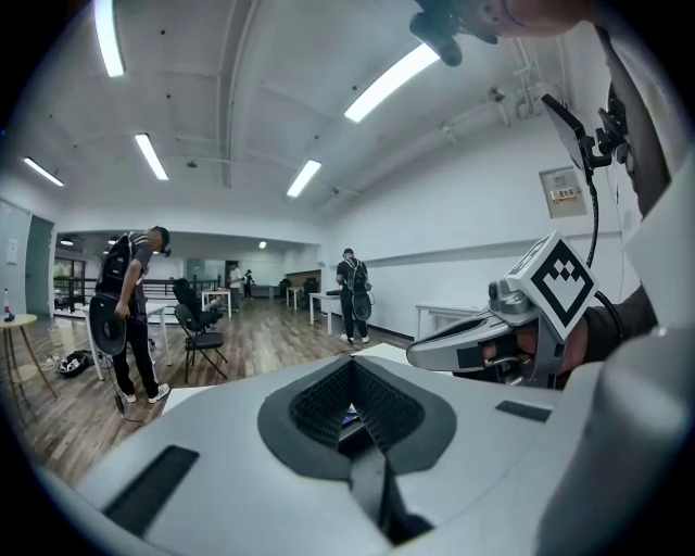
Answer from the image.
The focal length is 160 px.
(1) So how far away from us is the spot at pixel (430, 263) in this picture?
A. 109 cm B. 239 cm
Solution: B
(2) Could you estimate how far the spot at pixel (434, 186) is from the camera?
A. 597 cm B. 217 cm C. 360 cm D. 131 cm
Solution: B
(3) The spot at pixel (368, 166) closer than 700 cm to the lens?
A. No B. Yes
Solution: B
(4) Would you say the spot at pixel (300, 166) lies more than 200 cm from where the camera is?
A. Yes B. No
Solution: A
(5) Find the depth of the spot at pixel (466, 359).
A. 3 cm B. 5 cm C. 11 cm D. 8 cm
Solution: C
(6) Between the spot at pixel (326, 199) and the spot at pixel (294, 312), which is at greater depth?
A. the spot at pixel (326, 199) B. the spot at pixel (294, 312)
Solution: B
